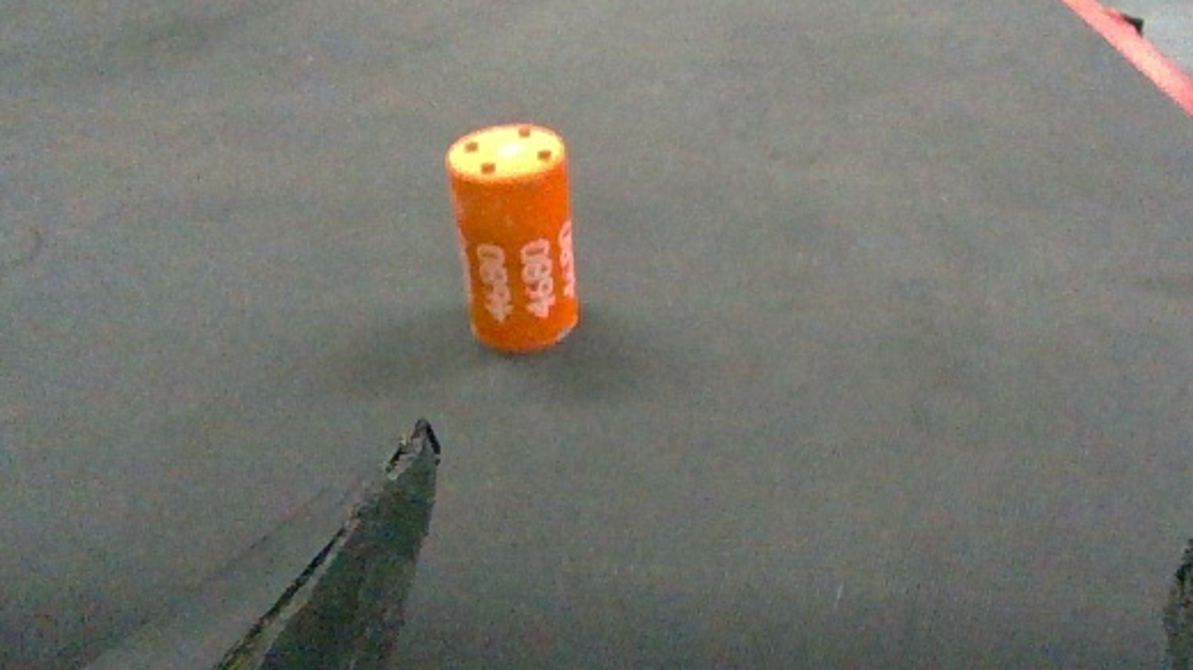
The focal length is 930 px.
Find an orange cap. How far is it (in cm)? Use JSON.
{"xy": [515, 239], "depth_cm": 34.7}
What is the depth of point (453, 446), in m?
0.332
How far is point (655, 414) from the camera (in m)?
0.348
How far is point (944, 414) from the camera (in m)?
0.350
